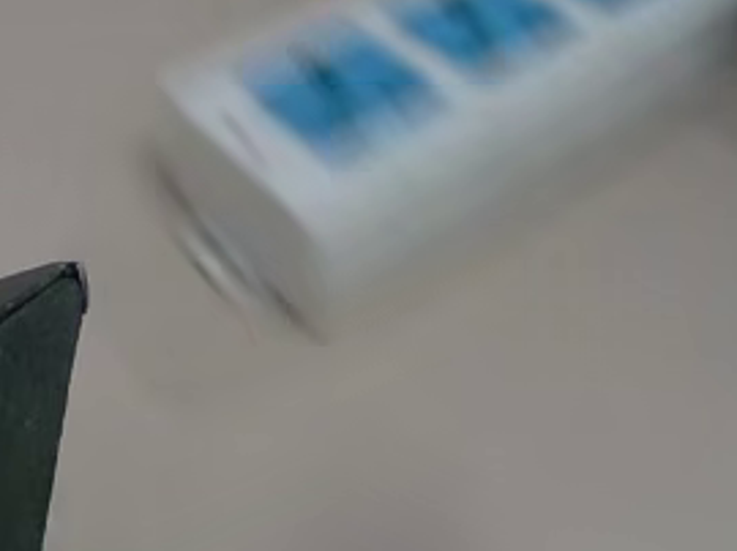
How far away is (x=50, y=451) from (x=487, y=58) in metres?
0.18

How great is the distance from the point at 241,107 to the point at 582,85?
0.08m

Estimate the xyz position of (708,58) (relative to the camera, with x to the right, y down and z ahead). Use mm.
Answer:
(90, -58, 288)

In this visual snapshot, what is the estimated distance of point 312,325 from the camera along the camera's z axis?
0.778 feet

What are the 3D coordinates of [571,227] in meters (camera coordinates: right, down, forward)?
(0.048, -0.012, 0.257)

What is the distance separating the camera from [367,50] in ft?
0.84

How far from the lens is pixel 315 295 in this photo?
0.761 ft

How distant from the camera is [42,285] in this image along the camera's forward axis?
0.300ft

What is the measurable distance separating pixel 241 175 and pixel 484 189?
0.187ft

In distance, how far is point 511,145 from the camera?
24.8 centimetres

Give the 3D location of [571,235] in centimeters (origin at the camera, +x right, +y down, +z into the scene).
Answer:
(4.8, -1.0, 25.5)

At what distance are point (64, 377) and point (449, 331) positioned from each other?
145 millimetres

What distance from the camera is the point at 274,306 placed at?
24.1 centimetres

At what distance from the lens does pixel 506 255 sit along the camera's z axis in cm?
25.1

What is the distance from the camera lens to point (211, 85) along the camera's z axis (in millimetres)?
249

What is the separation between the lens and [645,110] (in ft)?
0.92

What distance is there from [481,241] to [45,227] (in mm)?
104
